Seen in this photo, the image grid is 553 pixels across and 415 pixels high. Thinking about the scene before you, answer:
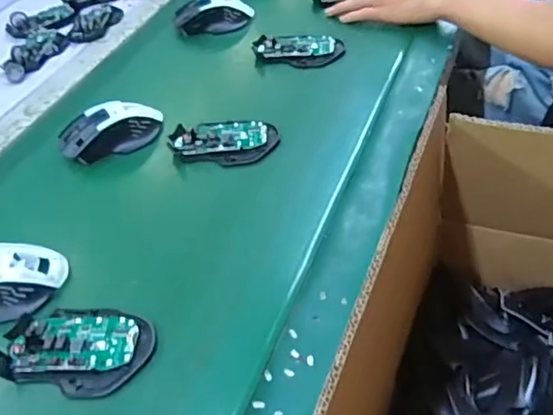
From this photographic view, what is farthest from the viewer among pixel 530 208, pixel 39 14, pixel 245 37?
pixel 39 14

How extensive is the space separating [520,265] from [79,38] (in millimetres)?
687

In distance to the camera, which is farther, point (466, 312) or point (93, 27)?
point (93, 27)

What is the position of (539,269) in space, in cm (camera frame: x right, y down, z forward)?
(31.6, 7.5, 66.9)

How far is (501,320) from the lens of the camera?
57.9 cm

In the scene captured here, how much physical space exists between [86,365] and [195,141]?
0.260m

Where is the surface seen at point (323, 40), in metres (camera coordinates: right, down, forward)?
(0.062, -0.217, 0.724)

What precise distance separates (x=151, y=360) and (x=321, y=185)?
0.240 m

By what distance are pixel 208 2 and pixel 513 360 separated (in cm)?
60.6

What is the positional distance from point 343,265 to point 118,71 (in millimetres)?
441

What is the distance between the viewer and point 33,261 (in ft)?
1.580

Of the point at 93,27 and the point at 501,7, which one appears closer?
the point at 501,7

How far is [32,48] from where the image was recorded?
0.779 m

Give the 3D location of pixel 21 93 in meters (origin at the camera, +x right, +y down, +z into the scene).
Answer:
(-0.335, -0.150, 0.731)

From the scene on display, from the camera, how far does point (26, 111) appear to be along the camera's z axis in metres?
0.694

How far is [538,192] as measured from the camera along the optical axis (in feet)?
1.682

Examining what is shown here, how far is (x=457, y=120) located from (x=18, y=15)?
0.704 meters

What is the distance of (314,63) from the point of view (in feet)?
2.327

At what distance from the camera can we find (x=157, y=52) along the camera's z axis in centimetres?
77.4

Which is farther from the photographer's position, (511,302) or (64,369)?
(511,302)

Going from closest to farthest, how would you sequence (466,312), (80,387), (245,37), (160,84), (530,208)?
(80,387) < (530,208) < (466,312) < (160,84) < (245,37)

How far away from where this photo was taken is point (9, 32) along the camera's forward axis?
85.2 centimetres

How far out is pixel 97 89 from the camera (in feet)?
2.258
